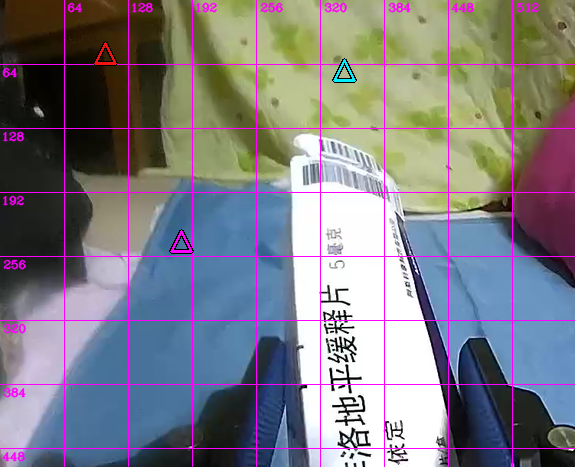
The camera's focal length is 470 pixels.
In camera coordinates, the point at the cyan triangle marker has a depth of 108.0 cm.
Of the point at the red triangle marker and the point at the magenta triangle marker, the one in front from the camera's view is the point at the magenta triangle marker.
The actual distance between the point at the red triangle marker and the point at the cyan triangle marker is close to 57.7 cm.
